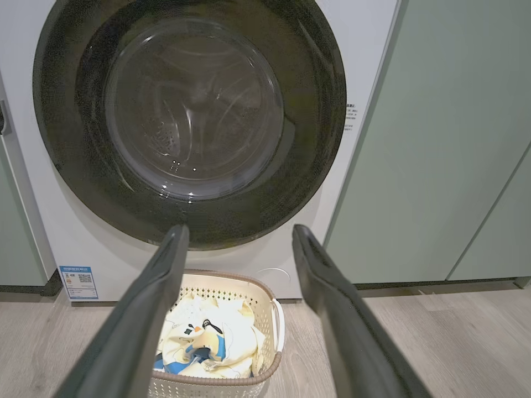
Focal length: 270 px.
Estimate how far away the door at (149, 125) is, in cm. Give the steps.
Physical size ≈ 47.5 cm
Endpoints: (37, 125), (344, 125)
Size in pixels = 344 - 37 = 307 px
Depth = focal length * physical size / size in pixels = 270 * 47.5 / 307 = 41.8 cm
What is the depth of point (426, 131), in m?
0.510
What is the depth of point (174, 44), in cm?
41.4
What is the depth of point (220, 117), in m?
0.483
